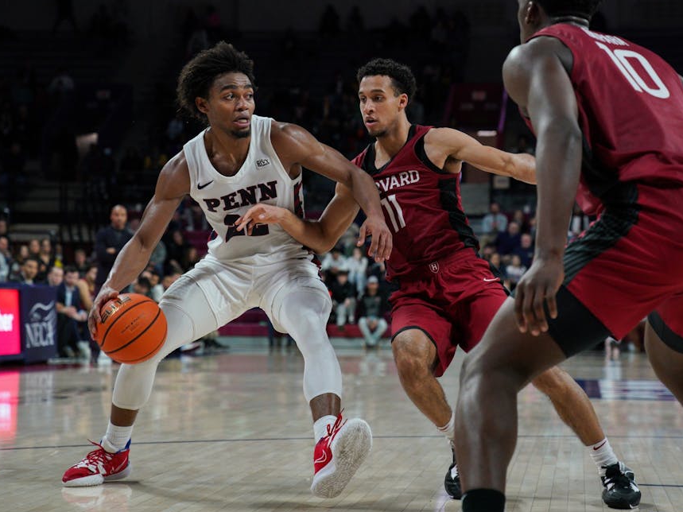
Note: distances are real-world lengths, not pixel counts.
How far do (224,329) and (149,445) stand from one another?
11773 millimetres

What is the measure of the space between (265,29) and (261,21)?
273 mm

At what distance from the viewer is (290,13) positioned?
26346 mm

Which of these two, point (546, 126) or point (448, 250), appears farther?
point (448, 250)

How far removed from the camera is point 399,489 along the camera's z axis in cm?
424

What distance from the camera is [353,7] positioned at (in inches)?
1013

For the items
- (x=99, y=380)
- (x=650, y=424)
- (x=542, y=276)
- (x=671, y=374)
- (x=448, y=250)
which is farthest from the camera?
(x=99, y=380)

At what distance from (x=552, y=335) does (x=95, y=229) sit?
58.3ft

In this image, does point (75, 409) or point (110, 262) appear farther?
point (110, 262)

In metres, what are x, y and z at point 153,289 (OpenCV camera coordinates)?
(-2.84, 0.51, 13.83)

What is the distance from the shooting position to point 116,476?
14.6 feet

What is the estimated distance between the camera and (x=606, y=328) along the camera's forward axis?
2490 millimetres

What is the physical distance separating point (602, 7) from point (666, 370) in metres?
23.2

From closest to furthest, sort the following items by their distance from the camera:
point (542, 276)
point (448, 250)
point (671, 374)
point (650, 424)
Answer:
point (542, 276), point (671, 374), point (448, 250), point (650, 424)

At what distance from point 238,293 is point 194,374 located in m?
6.71

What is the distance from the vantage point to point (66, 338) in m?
13.0

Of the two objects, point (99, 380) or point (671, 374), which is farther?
point (99, 380)

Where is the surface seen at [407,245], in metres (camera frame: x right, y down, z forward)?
(0.32, -0.05, 4.38)

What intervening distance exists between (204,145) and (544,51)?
7.83ft

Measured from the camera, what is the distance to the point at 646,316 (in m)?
2.64

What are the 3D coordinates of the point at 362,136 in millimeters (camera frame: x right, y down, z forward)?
(499, -2779, 21112)

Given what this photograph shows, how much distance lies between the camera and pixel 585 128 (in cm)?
255

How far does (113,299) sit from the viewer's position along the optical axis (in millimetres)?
4257
